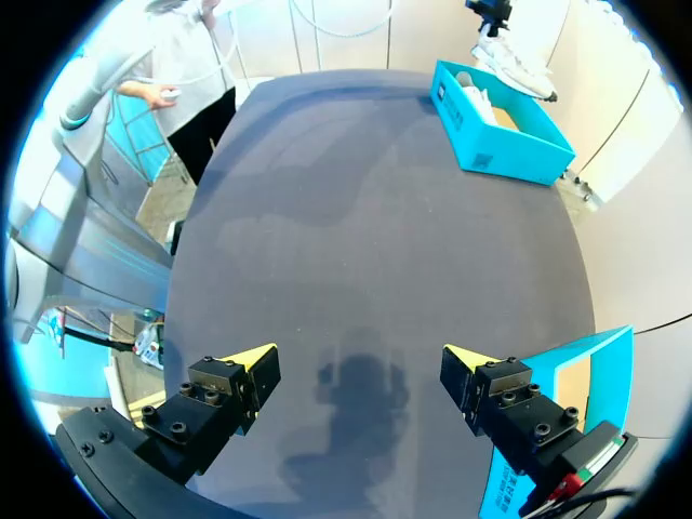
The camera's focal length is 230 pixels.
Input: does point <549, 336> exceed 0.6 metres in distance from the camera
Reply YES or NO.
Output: NO
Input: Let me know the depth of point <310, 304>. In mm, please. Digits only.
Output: 353
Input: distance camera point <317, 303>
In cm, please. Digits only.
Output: 35.3
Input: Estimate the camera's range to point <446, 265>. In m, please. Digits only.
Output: 0.371
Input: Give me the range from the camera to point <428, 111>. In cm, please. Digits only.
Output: 52.5
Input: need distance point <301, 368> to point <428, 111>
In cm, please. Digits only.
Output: 69.7
